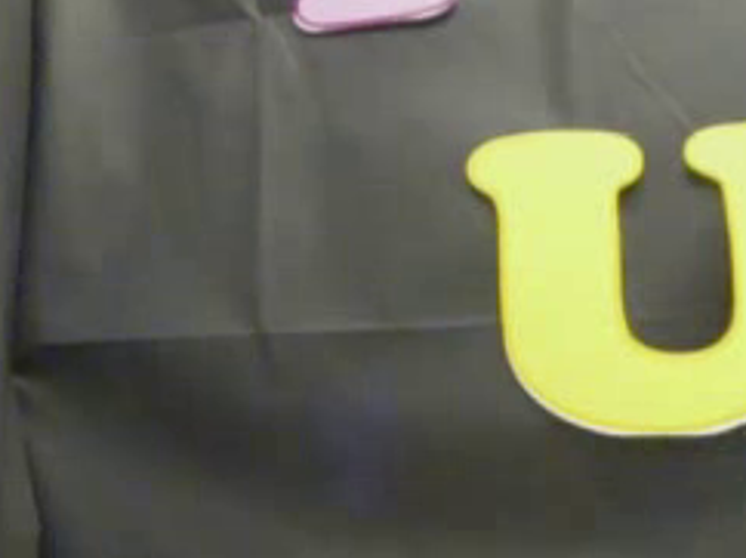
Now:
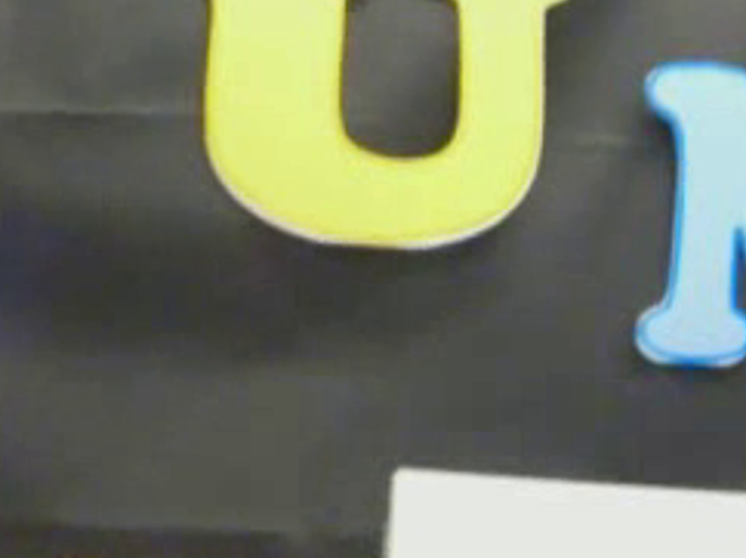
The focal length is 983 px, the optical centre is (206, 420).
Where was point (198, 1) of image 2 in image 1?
[484, 211]
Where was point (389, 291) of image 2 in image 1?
[685, 472]
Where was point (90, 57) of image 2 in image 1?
[393, 272]
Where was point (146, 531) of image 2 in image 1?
out of view
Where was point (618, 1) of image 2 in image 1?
out of view
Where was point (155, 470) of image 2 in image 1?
out of view
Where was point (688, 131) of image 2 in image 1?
out of view
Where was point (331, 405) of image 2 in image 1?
out of view
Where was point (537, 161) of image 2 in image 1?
out of view
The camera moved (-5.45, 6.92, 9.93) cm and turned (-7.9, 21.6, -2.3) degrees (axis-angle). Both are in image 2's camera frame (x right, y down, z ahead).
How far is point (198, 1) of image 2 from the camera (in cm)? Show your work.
Same point in image 1: (484, 211)
Lens distortion: too large to triangulate
Depth ≈ 81.4 cm
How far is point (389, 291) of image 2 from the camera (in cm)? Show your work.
Same point in image 1: (685, 472)
Lens distortion: too large to triangulate
Depth ≈ 82.8 cm
